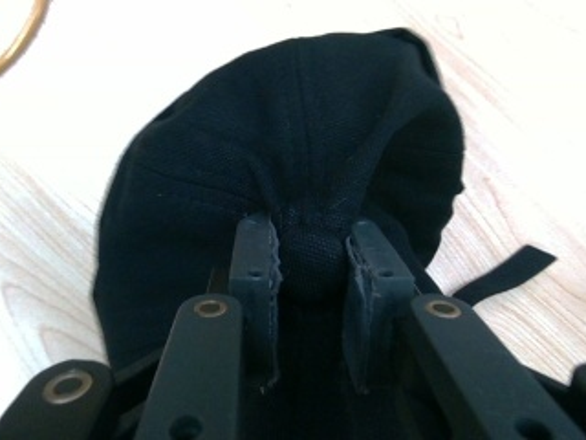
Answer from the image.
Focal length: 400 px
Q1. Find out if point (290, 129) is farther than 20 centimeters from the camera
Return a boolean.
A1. False

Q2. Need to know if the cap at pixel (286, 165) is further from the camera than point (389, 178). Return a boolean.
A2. False

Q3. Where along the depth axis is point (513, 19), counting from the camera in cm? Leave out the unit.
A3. 25.4

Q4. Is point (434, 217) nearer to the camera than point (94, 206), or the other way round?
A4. point (434, 217)

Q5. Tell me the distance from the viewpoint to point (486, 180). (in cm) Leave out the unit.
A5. 23.5

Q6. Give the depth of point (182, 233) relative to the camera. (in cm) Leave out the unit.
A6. 11.6

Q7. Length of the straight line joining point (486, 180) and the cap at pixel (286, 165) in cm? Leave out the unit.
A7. 16.9

